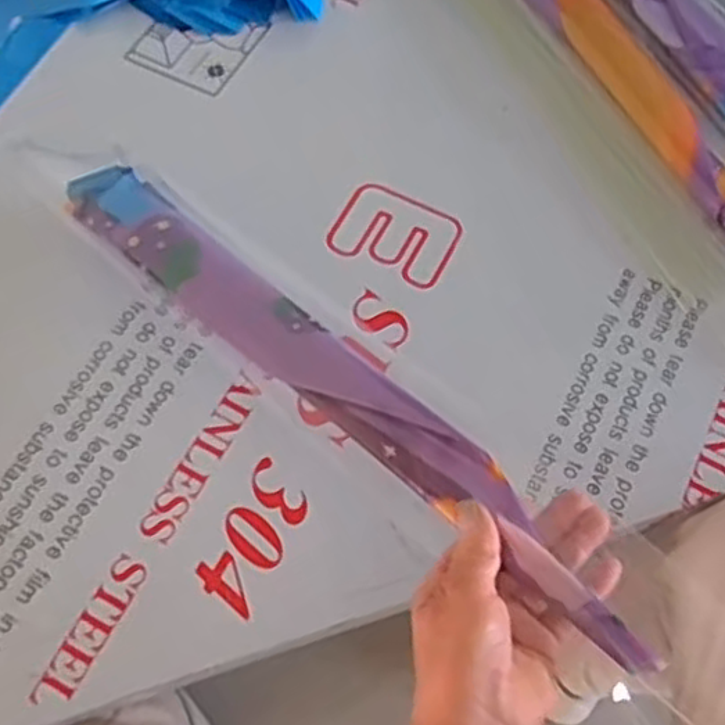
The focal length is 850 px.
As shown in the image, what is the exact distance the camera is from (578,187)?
667mm

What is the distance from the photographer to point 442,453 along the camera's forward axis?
1.581 ft

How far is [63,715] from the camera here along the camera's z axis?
20.41 inches

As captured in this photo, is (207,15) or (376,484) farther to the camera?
(207,15)

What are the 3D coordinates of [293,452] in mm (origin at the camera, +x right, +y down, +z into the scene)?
(-45, 61, 578)

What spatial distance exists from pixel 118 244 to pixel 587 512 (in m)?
0.37

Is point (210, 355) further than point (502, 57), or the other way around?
point (502, 57)

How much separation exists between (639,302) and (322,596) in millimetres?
310

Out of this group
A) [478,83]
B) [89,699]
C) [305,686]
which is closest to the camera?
[89,699]

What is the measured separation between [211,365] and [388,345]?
4.93 inches

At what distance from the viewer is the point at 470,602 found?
1.315 ft

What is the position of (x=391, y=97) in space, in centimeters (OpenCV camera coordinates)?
(2.7, -22.7, 73.1)

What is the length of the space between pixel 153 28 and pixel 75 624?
48.9 centimetres

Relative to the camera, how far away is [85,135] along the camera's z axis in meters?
0.70

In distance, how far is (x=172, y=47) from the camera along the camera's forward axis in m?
0.74

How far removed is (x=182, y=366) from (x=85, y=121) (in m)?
0.24

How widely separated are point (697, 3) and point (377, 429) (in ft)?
1.62

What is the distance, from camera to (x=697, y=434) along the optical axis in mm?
573

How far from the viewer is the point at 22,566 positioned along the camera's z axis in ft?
1.82

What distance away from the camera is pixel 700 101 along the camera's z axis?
0.68 metres

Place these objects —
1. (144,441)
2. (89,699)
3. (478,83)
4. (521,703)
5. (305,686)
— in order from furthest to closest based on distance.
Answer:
(305,686) → (478,83) → (144,441) → (89,699) → (521,703)

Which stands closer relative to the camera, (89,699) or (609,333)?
(89,699)

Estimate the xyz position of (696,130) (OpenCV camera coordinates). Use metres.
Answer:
(0.268, -0.185, 0.659)
